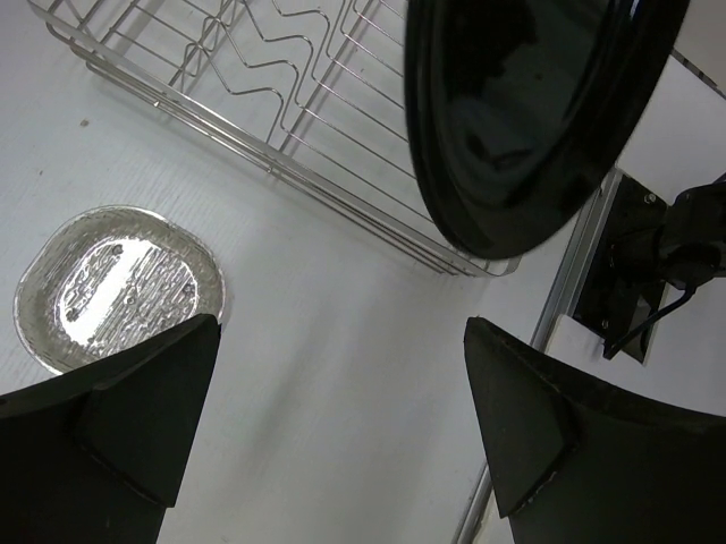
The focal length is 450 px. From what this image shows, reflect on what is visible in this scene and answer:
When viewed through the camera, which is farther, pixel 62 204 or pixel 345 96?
pixel 345 96

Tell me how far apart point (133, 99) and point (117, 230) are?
0.399 feet

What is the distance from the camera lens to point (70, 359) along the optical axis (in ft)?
1.157

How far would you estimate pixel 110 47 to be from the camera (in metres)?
0.392

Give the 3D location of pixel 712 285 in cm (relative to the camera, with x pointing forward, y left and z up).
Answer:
(56.5, -46.0, -1.1)

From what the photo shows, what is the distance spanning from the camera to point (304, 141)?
1.425 feet

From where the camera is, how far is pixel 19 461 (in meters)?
0.064

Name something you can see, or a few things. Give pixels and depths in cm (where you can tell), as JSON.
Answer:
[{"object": "clear plate", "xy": [119, 285]}, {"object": "black plate", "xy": [522, 113]}, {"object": "rack", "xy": [285, 79], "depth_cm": 43.6}]

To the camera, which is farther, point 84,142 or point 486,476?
point 486,476

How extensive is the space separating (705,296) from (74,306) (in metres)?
0.702

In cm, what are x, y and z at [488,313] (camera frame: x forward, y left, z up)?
(47.0, -14.1, -3.9)

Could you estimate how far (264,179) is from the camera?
41.9cm

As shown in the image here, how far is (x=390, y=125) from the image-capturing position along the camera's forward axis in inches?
18.18

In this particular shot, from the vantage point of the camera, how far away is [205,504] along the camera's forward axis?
0.372 m

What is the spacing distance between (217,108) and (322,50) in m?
0.126

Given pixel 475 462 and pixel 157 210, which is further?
pixel 475 462

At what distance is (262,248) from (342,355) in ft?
0.407

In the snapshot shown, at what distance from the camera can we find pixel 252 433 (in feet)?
1.277
